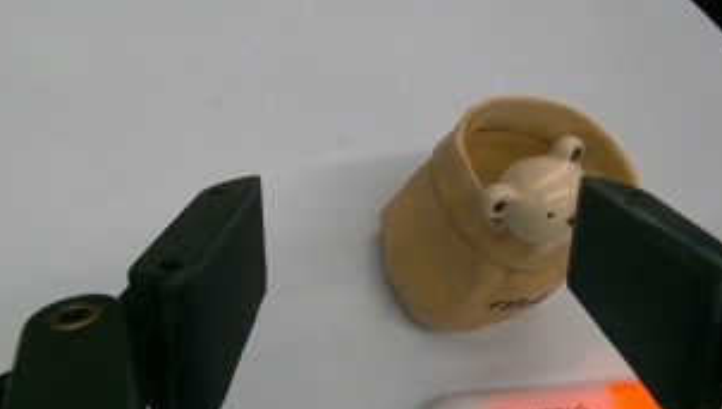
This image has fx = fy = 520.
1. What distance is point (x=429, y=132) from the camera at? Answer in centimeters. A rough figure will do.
29 centimeters, roughly.
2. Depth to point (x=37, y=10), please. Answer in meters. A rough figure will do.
Estimated at 0.26 meters.
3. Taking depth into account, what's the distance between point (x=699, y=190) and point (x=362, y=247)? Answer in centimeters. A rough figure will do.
Around 24 centimeters.
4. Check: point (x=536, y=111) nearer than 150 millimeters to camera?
No
